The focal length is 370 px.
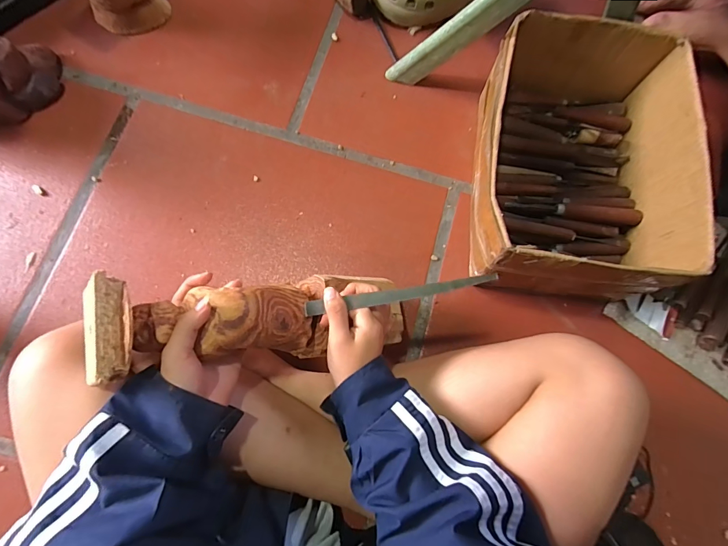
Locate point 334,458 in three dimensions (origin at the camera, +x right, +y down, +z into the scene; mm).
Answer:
(-31, 199, 393)

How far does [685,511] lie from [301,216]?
65.9cm

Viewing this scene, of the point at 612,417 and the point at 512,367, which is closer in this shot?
the point at 612,417

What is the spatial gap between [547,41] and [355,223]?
36.2 centimetres

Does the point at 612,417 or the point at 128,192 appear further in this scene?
the point at 128,192

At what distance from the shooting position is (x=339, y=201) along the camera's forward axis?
1.856 feet

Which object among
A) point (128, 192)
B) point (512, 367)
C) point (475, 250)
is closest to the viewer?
point (512, 367)

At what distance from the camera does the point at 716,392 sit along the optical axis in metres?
0.509

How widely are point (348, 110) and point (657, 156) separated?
455 millimetres

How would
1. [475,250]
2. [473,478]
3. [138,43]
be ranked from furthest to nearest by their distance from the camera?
[138,43] → [475,250] → [473,478]

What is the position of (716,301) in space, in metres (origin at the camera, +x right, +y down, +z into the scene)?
(0.508, 0.042, 0.514)

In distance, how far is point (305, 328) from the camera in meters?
0.383

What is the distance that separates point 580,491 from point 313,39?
72.7 cm

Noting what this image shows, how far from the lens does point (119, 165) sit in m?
0.574

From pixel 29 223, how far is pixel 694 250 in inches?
33.86

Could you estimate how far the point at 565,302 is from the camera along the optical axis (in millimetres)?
540

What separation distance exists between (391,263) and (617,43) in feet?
1.396

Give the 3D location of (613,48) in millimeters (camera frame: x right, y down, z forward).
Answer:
(344, -308, 508)

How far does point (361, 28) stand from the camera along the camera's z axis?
65.6 centimetres

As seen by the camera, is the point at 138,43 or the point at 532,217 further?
the point at 138,43

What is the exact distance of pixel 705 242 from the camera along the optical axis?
404mm

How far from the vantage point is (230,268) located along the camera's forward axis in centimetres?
53.8

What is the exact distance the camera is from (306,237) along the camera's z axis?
1.804 feet
